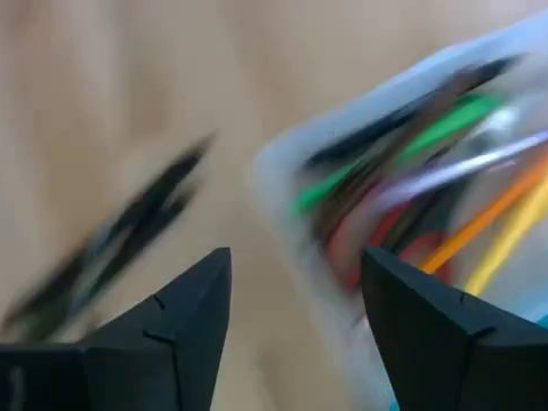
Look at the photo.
Of the two, pixel [277, 329] and pixel [521, 375], the farther is pixel [277, 329].
Comparing pixel [419, 236] and pixel [435, 311], the smaller distance from the camera belongs to pixel [435, 311].
Going straight from pixel [303, 289] to pixel [47, 110] covers 177 millimetres.
The direct distance between pixel [419, 236] and pixel [435, 311] works out to 104 millimetres.
Pixel [47, 110] has a depth from the camera of 209 millimetres.
